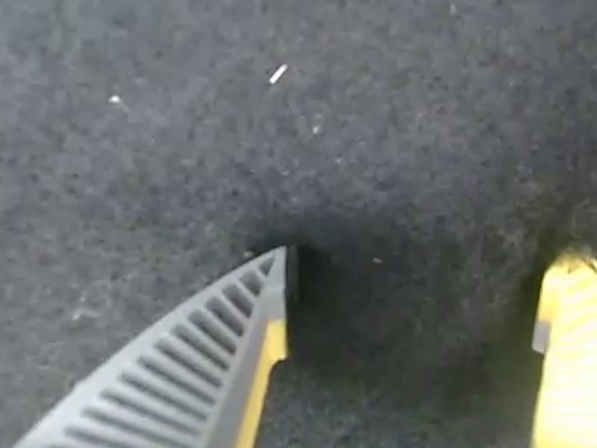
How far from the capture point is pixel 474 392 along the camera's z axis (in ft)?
0.392

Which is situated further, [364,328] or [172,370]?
[364,328]

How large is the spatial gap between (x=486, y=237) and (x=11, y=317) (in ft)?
0.251

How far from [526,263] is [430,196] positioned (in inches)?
0.77

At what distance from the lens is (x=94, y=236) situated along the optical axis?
0.107 metres

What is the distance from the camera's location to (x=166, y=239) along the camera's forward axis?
0.107m

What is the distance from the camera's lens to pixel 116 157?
10.0cm

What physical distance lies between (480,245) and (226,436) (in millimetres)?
47

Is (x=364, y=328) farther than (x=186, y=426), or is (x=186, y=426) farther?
(x=364, y=328)

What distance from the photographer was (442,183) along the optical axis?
10.1cm

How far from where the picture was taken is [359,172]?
0.100m

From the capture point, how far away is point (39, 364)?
11.9 cm

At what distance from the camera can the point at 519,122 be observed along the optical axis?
9.6 centimetres

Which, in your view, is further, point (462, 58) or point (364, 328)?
point (364, 328)

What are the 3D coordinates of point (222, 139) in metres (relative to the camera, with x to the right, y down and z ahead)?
(-0.011, -0.012, 0.098)

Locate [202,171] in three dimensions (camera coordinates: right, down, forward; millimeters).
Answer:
(-14, -8, 101)

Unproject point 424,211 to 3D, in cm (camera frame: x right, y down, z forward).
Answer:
(1.9, -0.2, 10.3)

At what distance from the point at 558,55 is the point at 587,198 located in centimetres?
2.3

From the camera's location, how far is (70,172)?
0.333 feet

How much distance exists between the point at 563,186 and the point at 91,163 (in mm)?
69
